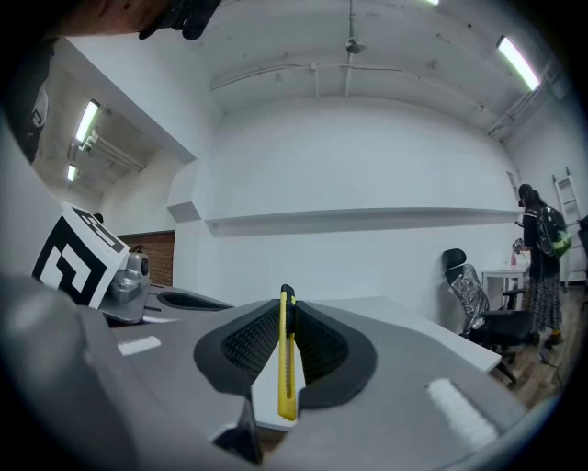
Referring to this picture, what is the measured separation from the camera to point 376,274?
1030 millimetres

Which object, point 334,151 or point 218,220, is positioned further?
point 218,220

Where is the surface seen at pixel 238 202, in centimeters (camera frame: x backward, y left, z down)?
(-116.5, 48.1, -26.6)

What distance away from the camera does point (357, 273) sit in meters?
1.057

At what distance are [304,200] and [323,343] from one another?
1.061 m

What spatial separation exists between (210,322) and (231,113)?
91.48 inches

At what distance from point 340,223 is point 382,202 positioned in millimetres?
383

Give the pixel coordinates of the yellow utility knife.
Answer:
[287,368]

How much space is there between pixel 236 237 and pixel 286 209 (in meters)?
0.572

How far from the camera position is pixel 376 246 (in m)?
1.067

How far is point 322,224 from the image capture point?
1.170 m

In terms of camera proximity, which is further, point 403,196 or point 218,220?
point 218,220

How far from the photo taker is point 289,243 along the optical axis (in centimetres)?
118.7

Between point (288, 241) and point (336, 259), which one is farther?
point (288, 241)

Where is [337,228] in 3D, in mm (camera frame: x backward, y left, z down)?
(-1145, -380, -37)

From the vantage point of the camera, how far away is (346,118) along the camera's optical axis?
117.0 centimetres

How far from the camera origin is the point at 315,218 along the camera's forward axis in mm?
1188

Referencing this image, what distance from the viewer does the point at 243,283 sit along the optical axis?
118.7 cm
